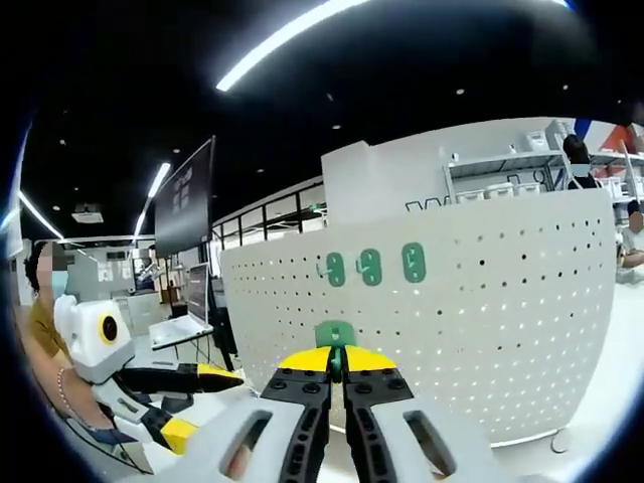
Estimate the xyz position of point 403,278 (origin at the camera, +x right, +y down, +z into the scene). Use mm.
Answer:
(79, 35, 233)

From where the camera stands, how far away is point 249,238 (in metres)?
4.849

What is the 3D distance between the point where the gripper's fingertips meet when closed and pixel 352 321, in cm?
15.0

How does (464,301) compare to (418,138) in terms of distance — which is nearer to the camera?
(464,301)

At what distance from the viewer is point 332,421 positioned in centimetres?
30.1

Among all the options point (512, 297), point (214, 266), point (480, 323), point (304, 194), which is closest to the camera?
point (512, 297)

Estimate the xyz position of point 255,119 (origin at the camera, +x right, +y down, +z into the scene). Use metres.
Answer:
(-0.975, -1.601, 2.178)

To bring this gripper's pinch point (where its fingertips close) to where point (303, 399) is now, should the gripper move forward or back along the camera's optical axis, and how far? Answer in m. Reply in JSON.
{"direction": "back", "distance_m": 0.071}

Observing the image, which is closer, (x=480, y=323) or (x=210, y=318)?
(x=480, y=323)

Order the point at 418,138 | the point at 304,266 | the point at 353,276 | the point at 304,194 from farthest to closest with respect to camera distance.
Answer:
1. the point at 304,194
2. the point at 418,138
3. the point at 304,266
4. the point at 353,276

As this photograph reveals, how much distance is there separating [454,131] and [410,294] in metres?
2.901

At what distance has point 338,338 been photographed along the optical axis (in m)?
0.123

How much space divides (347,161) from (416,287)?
2.916m

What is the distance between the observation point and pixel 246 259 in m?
0.390

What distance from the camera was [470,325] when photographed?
7.49 inches

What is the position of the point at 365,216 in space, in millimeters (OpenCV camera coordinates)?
(421, -399, 2728)

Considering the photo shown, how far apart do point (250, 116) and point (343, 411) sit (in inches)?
110.83

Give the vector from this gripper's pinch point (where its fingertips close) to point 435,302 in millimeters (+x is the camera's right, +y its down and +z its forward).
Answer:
(102, 6, 85)

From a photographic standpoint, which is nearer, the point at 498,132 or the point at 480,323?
the point at 480,323

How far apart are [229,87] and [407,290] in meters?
2.006

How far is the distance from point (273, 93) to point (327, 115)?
0.774 m

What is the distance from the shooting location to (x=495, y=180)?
6.305 feet

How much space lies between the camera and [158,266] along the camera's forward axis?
355.8 centimetres

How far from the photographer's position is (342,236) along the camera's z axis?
0.893 feet

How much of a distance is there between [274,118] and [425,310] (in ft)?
9.084

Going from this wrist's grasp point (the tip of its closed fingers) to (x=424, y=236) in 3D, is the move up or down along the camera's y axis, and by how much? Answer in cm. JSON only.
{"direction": "up", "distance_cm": 6.7}

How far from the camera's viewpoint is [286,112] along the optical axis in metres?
2.166
